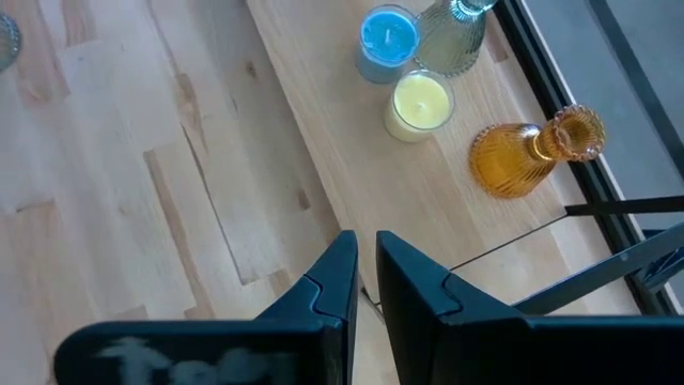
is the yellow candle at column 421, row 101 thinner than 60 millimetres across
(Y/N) Y
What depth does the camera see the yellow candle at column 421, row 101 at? 279 millimetres
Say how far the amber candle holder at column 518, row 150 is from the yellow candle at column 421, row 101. 88 millimetres
